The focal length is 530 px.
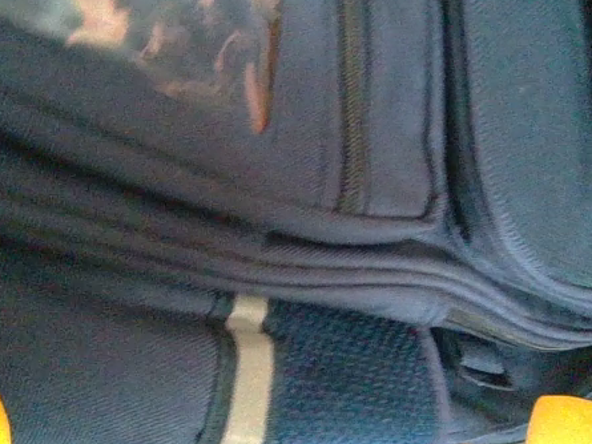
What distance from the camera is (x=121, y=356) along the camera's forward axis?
0.11 meters

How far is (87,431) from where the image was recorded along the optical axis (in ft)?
0.35

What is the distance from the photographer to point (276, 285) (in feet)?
0.46

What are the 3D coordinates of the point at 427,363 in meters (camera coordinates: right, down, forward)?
(0.041, 0.045, 0.168)

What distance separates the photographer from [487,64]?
20.3 centimetres

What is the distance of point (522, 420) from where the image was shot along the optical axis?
0.22 m

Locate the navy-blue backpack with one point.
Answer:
(169, 148)

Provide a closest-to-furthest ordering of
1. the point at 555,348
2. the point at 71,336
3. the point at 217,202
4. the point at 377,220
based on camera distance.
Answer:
the point at 71,336, the point at 217,202, the point at 377,220, the point at 555,348

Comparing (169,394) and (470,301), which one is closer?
(169,394)

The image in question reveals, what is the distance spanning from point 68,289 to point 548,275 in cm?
16.6

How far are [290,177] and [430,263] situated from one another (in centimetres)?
5.8

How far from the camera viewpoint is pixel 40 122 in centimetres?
10.6

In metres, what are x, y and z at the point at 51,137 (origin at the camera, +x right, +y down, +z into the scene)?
(-0.051, -0.018, 0.107)

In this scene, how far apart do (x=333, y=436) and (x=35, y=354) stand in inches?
3.09

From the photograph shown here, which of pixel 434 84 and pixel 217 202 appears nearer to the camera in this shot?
pixel 217 202

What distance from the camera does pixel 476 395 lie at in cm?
20.3

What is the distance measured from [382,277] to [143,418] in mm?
79

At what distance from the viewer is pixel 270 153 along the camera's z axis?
0.460 feet
